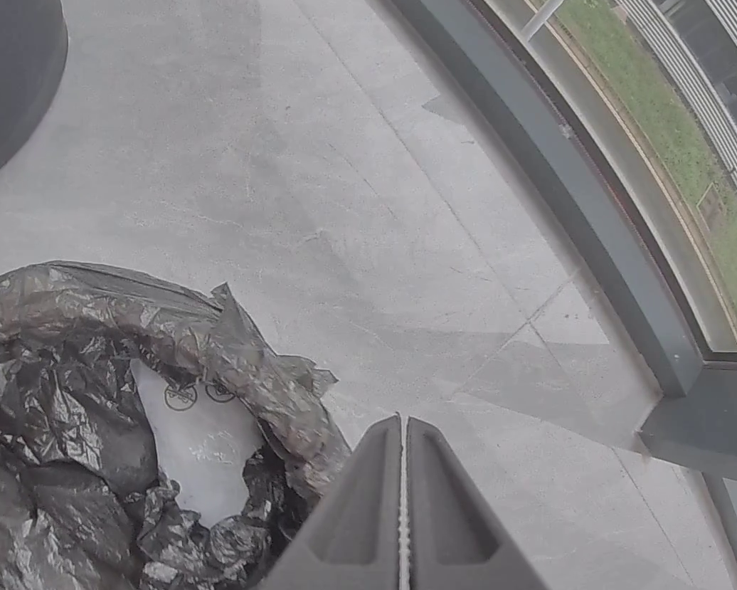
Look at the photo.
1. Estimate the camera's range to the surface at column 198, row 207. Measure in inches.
approx. 14.0 inches
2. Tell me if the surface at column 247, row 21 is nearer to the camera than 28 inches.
yes
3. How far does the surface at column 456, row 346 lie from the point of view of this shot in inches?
approx. 15.8 inches
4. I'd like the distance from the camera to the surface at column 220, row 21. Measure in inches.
approx. 14.3 inches
